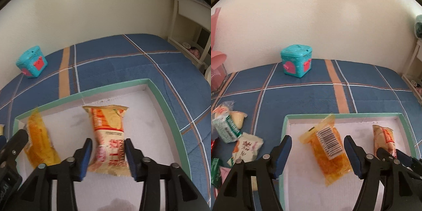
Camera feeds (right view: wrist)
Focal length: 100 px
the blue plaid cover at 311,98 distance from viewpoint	24 cm.
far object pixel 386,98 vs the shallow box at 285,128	Pixel 386,98.
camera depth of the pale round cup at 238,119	18 cm.
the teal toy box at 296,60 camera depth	25 cm.
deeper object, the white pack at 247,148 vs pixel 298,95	Pixel 298,95.
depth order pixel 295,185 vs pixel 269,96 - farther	Pixel 269,96.
